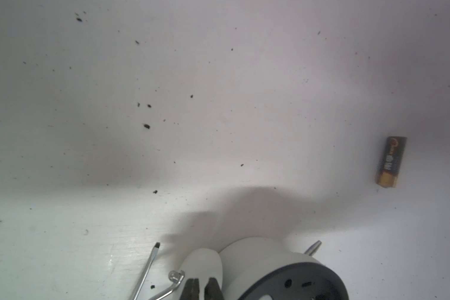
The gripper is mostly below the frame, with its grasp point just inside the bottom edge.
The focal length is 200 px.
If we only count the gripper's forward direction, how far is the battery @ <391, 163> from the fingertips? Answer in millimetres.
124 millimetres

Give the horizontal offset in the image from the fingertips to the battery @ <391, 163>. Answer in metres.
Right 0.192 metres

